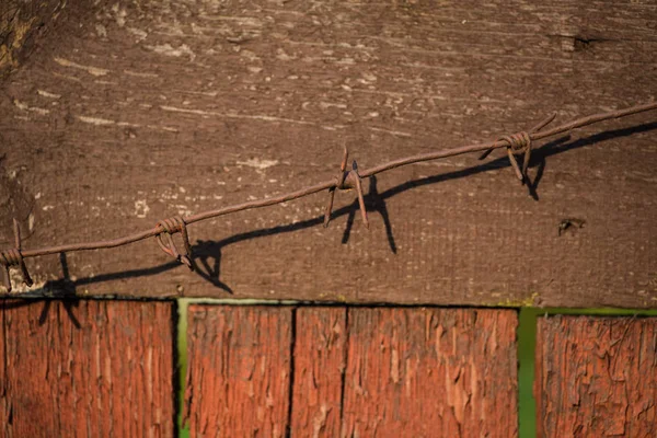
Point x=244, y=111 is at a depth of 420 mm.
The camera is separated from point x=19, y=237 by 409 mm.
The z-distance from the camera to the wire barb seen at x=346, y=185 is 402 mm.
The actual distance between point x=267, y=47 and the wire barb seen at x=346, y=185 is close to 85 mm.
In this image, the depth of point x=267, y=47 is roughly 421 mm.
